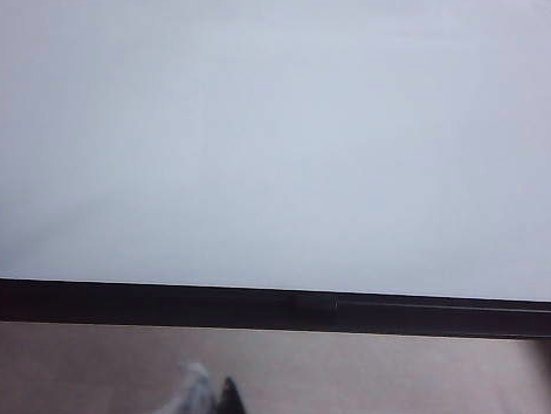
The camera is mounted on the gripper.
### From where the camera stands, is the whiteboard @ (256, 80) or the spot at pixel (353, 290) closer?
the whiteboard @ (256, 80)

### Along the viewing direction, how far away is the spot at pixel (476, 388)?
I'd say 124.1 cm.

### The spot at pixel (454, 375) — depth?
I'd estimate 126.2 cm.

